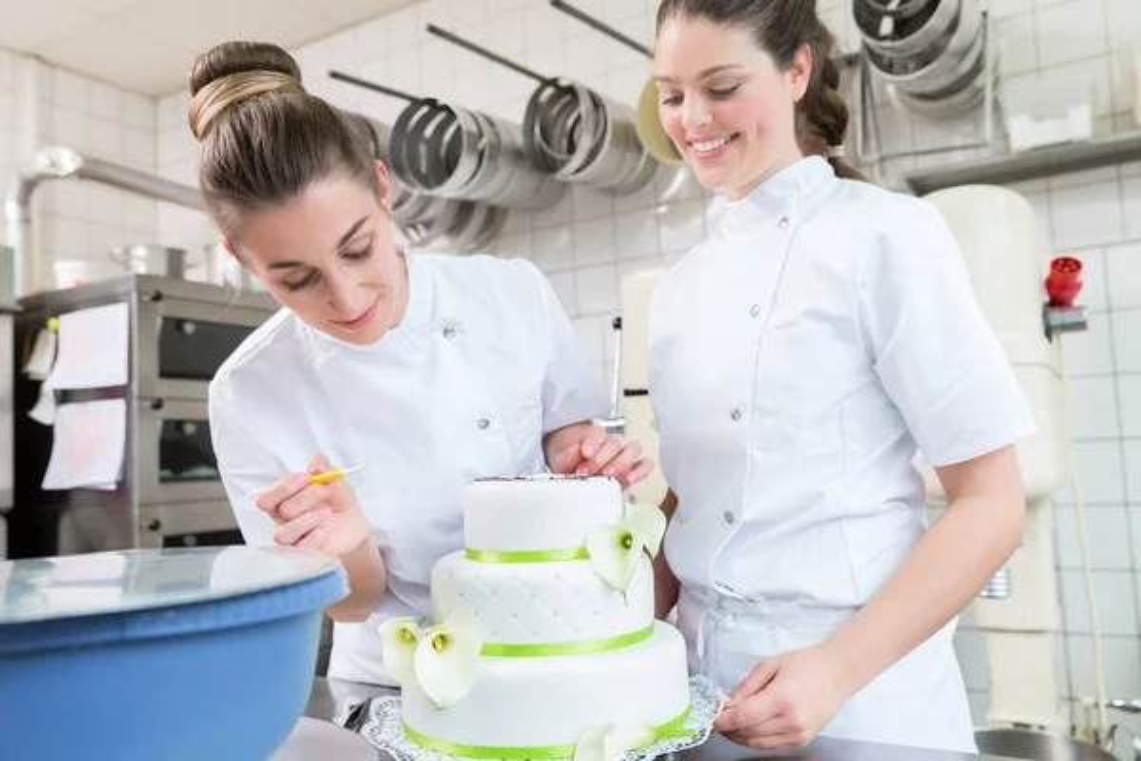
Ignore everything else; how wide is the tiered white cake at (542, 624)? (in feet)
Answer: about 0.9 feet
